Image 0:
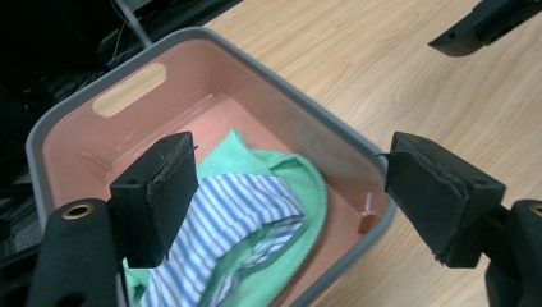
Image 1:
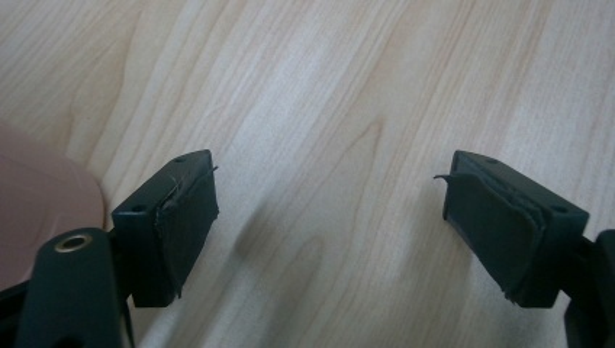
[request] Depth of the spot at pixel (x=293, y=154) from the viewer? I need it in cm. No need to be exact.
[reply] ~12 cm
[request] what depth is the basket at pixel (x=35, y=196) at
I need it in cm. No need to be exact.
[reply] ~9 cm
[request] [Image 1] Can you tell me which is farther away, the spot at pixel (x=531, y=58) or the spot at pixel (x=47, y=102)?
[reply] the spot at pixel (x=47, y=102)
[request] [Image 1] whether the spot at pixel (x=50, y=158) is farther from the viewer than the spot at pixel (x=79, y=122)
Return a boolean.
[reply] false
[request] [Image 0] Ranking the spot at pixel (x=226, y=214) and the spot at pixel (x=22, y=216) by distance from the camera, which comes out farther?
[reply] the spot at pixel (x=22, y=216)
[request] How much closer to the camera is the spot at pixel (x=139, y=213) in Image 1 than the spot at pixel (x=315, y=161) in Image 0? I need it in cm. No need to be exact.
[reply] 18 cm
